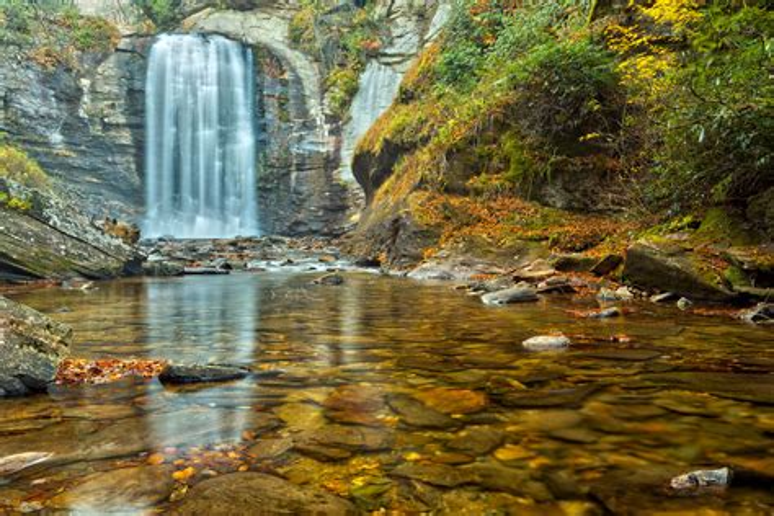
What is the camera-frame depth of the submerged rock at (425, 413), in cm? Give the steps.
Edge pixels: (387, 395), (451, 427)
Physical size across the view ≈ 36.9 cm
Apparent size = sqrt((451 - 387)^2 + (427 - 395)^2) = 72 px
Focal length ≈ 540 px
Distance = focal length * physical size / apparent size = 540 * 36.9 / 72 = 276.8 cm
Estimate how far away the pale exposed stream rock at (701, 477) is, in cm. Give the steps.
Edge pixels: (669, 484), (732, 477)
Physical size across the view ≈ 22.4 cm
Apparent size = sqrt((732 - 669)^2 + (484 - 477)^2) = 63 px
Distance = focal length * physical size / apparent size = 540 * 22.4 / 63 = 192.0 cm
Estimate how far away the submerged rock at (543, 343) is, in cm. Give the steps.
Edge pixels: (521, 344), (570, 340)
Physical size across the view ≈ 38.9 cm
Apparent size = sqrt((570 - 521)^2 + (344 - 340)^2) = 49 px
Distance = focal length * physical size / apparent size = 540 * 38.9 / 49 = 428.7 cm
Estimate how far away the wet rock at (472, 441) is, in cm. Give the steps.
Edge pixels: (446, 445), (505, 436)
Physical size across the view ≈ 26.6 cm
Apparent size = sqrt((505 - 446)^2 + (445 - 436)^2) = 60 px
Distance = focal length * physical size / apparent size = 540 * 26.6 / 60 = 239.4 cm
